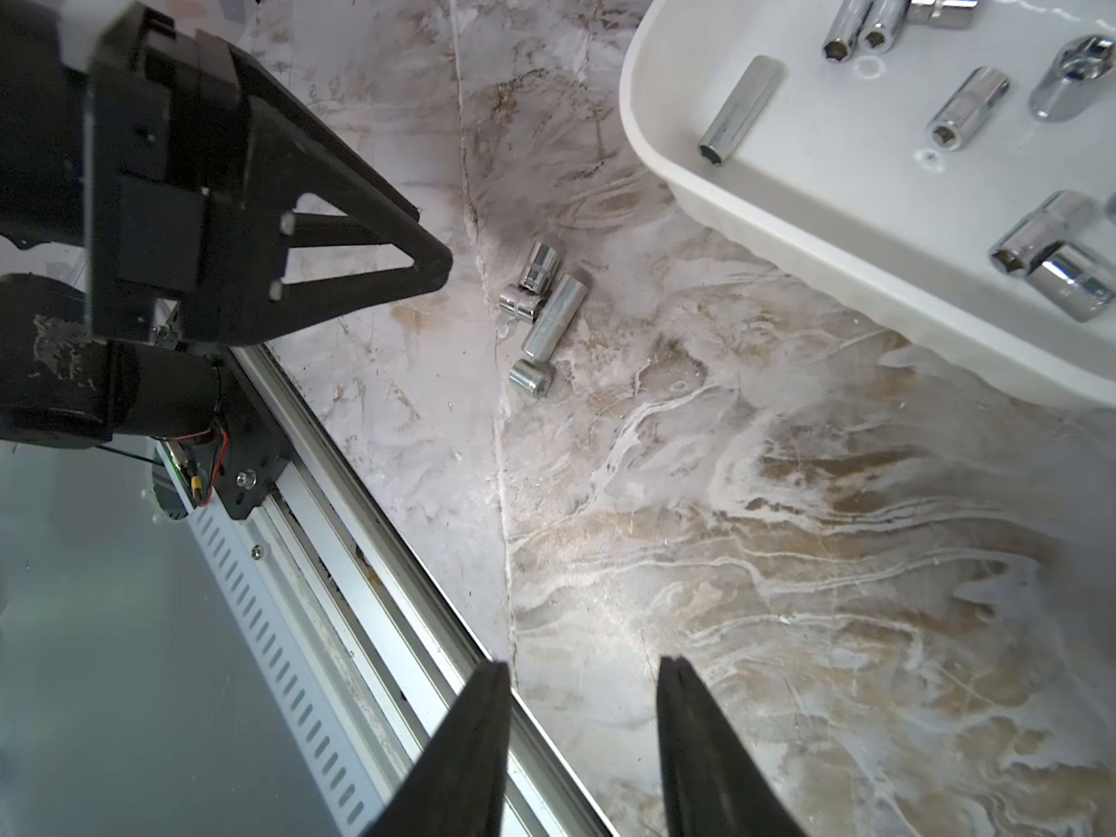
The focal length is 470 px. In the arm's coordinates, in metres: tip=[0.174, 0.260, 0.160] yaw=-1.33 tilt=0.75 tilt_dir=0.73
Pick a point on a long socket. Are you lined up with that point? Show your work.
Long socket: pixel (560, 309)
Spot straight below the gripper: (709, 584)
Gap right in the picture ≈ -0.074 m
Gap up in the picture ≈ 0.136 m
Picture right, in the arm's axes = (cos(yaw), sin(yaw)) = (cos(-1.33), sin(-1.33)) = (0.238, -0.971)
Picture up, in the arm's axes = (-sin(yaw), cos(yaw)) = (0.971, 0.238)
Move = gap right × picture right + gap up × picture up = -0.074 × (0.238, -0.971) + 0.136 × (0.971, 0.238) = (0.114, 0.104) m
New position = tip + move = (0.174, 0.260) + (0.114, 0.104) = (0.288, 0.364) m
Distance to move = √(0.114² + 0.104²) = 0.154 m
Lined up (within 0.02 m)? 0.154 ≥ 0.02, so no
